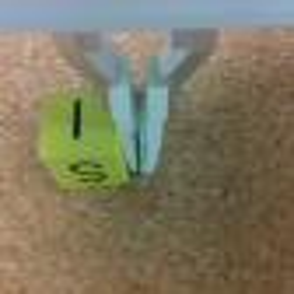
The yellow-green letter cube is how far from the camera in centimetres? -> 23.1
